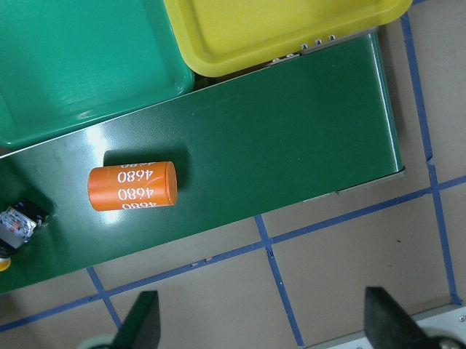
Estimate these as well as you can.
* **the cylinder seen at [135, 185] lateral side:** left
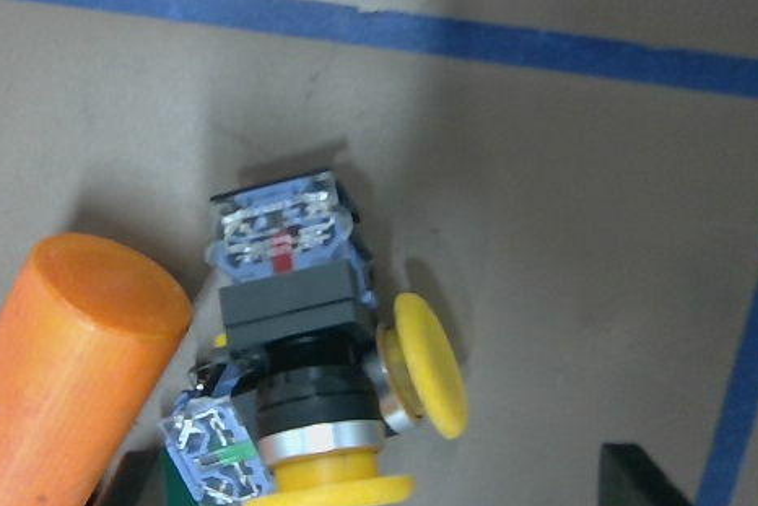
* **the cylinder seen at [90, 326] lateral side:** left
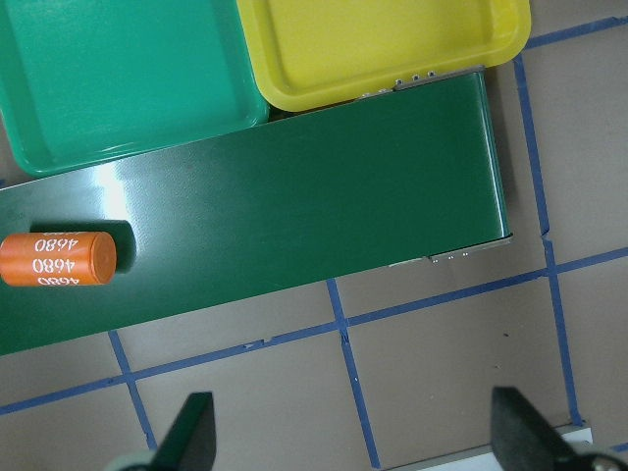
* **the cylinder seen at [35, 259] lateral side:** left
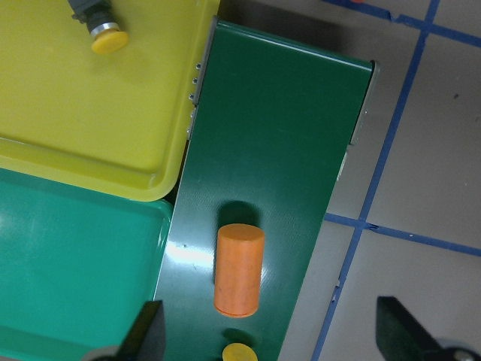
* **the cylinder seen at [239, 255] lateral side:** left
